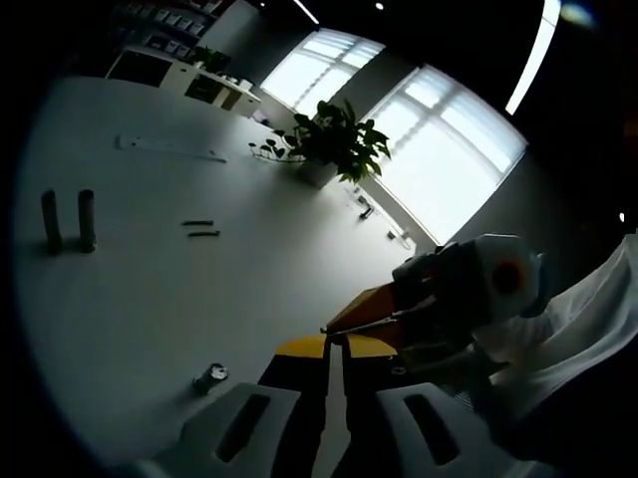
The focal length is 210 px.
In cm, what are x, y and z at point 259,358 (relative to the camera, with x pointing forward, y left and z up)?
(19.5, 7.9, -12.4)

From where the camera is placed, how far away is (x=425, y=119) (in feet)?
6.85

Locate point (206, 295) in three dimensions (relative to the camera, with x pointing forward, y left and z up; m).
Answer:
(0.203, 0.142, -0.058)

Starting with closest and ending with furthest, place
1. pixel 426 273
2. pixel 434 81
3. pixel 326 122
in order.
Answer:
1. pixel 426 273
2. pixel 326 122
3. pixel 434 81

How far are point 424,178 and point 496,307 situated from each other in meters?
2.44

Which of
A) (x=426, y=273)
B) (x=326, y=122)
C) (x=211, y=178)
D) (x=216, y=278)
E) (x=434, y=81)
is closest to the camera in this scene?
(x=426, y=273)

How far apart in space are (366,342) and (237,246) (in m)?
0.26

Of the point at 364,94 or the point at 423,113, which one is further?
the point at 364,94

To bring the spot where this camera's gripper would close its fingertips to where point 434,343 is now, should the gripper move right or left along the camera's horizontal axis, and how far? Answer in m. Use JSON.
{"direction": "right", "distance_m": 0.074}

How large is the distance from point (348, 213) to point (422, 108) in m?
2.24

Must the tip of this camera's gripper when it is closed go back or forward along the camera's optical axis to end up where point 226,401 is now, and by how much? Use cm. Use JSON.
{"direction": "back", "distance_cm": 6.9}

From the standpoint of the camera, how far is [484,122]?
176.9 cm

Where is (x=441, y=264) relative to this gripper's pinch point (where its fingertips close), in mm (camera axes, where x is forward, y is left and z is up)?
(37, -84, 42)

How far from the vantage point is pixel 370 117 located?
235.9 cm

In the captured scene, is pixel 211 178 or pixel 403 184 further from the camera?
pixel 403 184

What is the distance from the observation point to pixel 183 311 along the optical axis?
169 mm

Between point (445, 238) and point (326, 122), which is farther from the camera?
point (445, 238)

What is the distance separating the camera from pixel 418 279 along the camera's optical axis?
144 millimetres

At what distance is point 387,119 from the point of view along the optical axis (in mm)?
2280

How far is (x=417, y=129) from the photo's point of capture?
215.4 centimetres

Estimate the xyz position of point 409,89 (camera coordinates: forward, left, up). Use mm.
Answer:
(2087, -1011, 2030)

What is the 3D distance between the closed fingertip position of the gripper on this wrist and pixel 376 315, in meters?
0.03

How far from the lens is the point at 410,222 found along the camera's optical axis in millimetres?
2294

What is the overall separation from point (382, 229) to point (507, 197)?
191.3cm

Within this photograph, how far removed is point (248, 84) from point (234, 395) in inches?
159.37

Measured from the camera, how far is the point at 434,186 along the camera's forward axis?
2.18 metres

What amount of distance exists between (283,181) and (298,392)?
640mm
